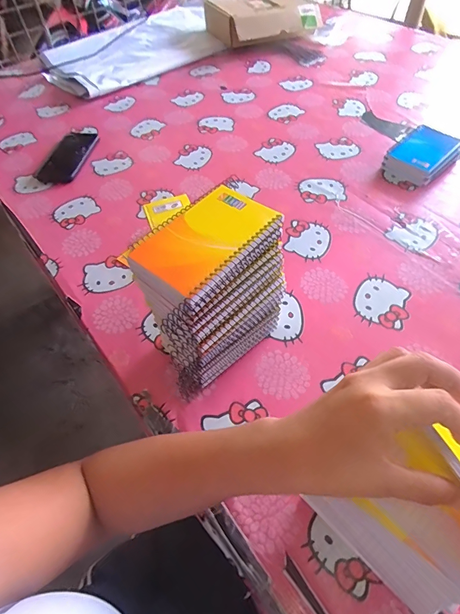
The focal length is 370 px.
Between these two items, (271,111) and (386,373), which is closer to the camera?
(386,373)

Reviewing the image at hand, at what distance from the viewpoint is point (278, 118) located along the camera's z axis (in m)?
0.830

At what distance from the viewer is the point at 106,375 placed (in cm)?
150.8

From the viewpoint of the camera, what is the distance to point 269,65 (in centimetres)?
99.4

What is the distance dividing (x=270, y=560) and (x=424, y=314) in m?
0.354

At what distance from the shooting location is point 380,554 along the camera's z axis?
31.4 cm

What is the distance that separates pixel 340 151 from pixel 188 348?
583mm

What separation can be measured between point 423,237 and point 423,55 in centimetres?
72.8

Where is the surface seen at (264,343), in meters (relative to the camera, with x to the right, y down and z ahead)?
(0.045, 0.047, 0.480)

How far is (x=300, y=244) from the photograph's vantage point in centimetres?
59.0

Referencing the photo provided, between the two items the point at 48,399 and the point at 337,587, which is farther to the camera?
the point at 48,399

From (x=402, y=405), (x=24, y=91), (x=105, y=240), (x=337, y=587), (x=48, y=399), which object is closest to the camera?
(x=402, y=405)

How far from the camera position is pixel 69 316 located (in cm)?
167.9

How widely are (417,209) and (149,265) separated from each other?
1.665ft

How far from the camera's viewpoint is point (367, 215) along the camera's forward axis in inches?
24.50

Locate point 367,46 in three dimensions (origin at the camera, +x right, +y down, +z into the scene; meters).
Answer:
(0.393, -0.741, 1.050)

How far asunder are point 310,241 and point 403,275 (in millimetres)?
147

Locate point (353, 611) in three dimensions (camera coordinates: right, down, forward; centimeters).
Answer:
(10.7, 26.3, 31.9)

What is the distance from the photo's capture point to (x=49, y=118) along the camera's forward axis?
2.885 ft

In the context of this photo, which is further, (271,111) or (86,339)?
(86,339)

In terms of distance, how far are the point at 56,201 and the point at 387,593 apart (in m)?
0.738

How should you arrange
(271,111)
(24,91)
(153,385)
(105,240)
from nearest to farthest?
1. (153,385)
2. (105,240)
3. (271,111)
4. (24,91)

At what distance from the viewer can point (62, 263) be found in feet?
1.946
